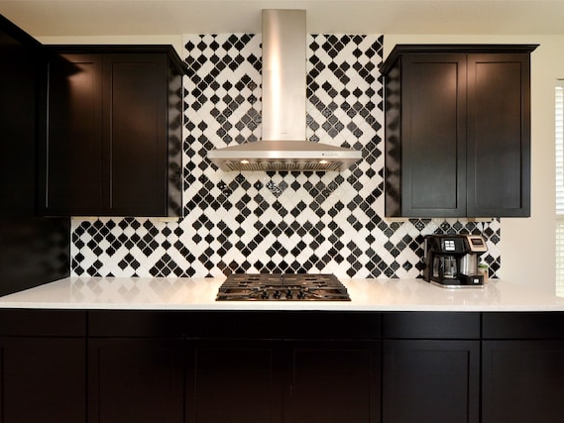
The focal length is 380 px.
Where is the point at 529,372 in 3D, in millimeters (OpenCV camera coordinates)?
(1264, 825, 1974)

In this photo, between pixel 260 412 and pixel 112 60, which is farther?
pixel 112 60

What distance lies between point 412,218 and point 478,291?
1.89 ft

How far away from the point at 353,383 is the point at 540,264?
174 centimetres

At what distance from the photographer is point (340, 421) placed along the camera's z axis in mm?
1971

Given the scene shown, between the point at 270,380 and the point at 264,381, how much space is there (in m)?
0.03

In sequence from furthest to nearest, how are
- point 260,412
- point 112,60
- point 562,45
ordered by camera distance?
point 562,45 > point 112,60 > point 260,412

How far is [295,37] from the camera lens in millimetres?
2358

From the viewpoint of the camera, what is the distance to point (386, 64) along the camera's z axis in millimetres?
2569

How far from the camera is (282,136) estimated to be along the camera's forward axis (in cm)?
232

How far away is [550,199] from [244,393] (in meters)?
2.47

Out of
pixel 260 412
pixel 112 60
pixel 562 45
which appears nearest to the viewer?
pixel 260 412

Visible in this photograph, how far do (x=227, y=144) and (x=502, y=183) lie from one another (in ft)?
5.87

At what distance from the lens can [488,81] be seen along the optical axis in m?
2.34

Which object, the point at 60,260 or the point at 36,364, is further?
the point at 60,260

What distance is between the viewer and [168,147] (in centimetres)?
235

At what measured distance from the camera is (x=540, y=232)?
2.75m

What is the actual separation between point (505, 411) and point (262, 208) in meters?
1.80

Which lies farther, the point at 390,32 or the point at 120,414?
the point at 390,32

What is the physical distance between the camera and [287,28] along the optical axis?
2.36 metres

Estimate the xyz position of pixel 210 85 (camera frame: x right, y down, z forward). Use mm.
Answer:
(-509, -896, 2696)

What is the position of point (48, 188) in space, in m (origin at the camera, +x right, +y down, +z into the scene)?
(-1.46, -0.14, 2.34)

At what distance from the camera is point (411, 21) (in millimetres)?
2530
